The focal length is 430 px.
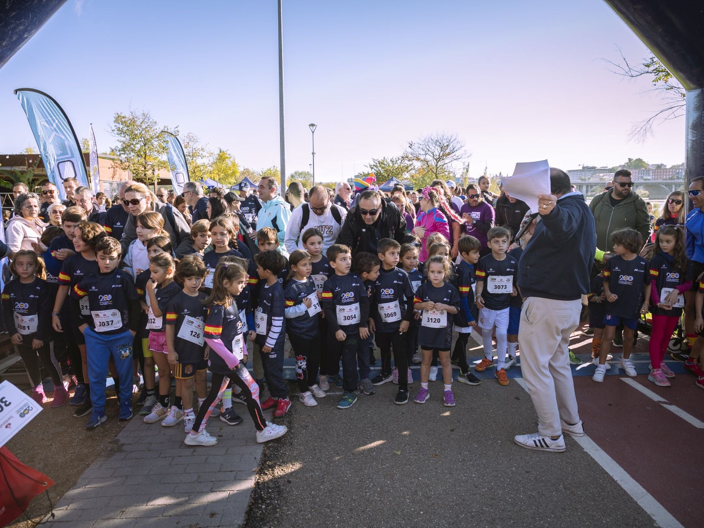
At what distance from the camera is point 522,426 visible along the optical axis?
374cm

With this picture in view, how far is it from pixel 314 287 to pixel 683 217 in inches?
206

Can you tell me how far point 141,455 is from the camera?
3.40 m

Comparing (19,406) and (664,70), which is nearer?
(19,406)

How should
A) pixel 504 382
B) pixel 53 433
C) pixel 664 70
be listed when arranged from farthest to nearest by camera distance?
pixel 664 70 > pixel 504 382 > pixel 53 433

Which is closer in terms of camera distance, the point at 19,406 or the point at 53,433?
the point at 19,406

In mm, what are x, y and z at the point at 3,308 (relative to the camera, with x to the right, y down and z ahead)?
(-3403, 431, 4245)

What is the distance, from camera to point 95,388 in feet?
12.9

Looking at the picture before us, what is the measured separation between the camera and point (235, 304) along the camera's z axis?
145 inches

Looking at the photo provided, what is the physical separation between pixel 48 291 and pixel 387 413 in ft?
11.4

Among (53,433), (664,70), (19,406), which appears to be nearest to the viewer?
(19,406)

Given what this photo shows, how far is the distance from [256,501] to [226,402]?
4.23 feet

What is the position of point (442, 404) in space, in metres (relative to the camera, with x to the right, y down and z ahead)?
(0.87, 1.36, 4.19)

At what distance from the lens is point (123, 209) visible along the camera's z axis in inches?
206

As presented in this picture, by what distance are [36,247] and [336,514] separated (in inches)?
176

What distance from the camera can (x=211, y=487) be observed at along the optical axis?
2971 millimetres

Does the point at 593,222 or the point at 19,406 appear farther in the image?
the point at 593,222

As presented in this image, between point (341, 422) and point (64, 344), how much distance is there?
299 centimetres

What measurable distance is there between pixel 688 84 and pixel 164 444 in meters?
7.04

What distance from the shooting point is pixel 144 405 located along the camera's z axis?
4255 mm

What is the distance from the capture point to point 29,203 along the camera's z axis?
5125mm

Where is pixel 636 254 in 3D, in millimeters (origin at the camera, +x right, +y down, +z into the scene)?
(3135, -110, 4756)

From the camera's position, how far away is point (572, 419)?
3.52m
